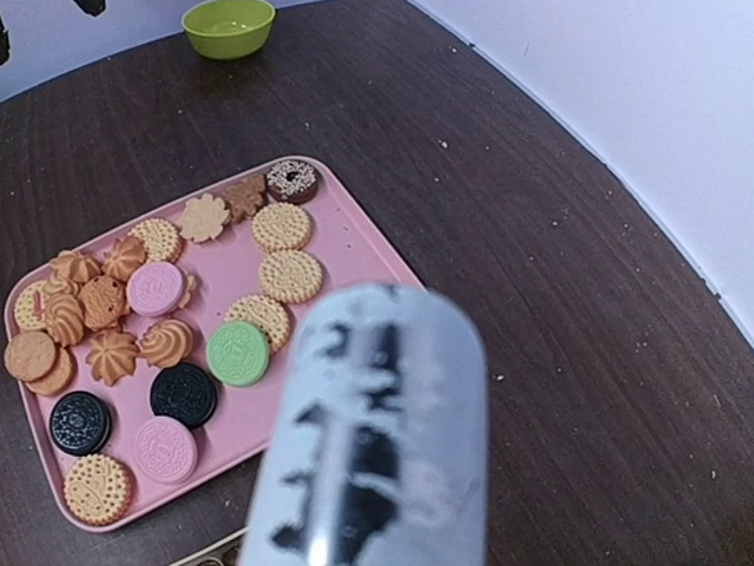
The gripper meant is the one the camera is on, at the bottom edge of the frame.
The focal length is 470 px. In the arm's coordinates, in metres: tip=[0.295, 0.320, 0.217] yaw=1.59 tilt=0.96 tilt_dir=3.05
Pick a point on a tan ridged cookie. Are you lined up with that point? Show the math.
Tan ridged cookie: pixel (289, 273)
Spot straight below the gripper: (330, 564)
Gap right in the picture ≈ -0.036 m
Gap up in the picture ≈ 0.202 m
Picture right, in the arm's axes = (cos(yaw), sin(yaw)) = (cos(1.59), sin(1.59)) = (-0.019, 1.000)
Picture up, in the arm's axes = (-sin(yaw), cos(yaw)) = (-1.000, -0.019)
Move = gap right × picture right + gap up × picture up = -0.036 × (-0.019, 1.000) + 0.202 × (-1.000, -0.019) = (-0.201, -0.040) m
Target = tip + move = (0.295, 0.320) + (-0.201, -0.040) = (0.094, 0.280) m
Length of the move = √((-0.201)² + (-0.040)²) = 0.205 m
Lined up (within 0.02 m)? 0.205 ≥ 0.02, so no
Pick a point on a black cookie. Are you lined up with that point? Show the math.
Black cookie: pixel (183, 390)
Spot straight below the gripper: (330, 564)
Gap right in the picture ≈ -0.101 m
Gap up in the picture ≈ 0.106 m
Picture right, in the arm's axes = (cos(yaw), sin(yaw)) = (cos(1.59), sin(1.59)) = (-0.019, 1.000)
Picture up, in the arm's axes = (-sin(yaw), cos(yaw)) = (-1.000, -0.019)
Move = gap right × picture right + gap up × picture up = -0.101 × (-0.019, 1.000) + 0.106 × (-1.000, -0.019) = (-0.104, -0.103) m
Target = tip + move = (0.295, 0.320) + (-0.104, -0.103) = (0.191, 0.217) m
Length of the move = √((-0.104)² + (-0.103)²) = 0.146 m
Lined up (within 0.02 m)? 0.146 ≥ 0.02, so no
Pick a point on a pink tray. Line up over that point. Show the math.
Pink tray: pixel (349, 244)
Spot straight below the gripper: (330, 564)
Gap right in the picture ≈ 0.010 m
Gap up in the picture ≈ 0.241 m
Picture right, in the arm's axes = (cos(yaw), sin(yaw)) = (cos(1.59), sin(1.59)) = (-0.019, 1.000)
Picture up, in the arm's axes = (-sin(yaw), cos(yaw)) = (-1.000, -0.019)
Move = gap right × picture right + gap up × picture up = 0.010 × (-0.019, 1.000) + 0.241 × (-1.000, -0.019) = (-0.241, 0.005) m
Target = tip + move = (0.295, 0.320) + (-0.241, 0.005) = (0.054, 0.325) m
Length of the move = √((-0.241)² + 0.005²) = 0.241 m
Lined up already (within 0.02 m)? 0.241 ≥ 0.02, so no
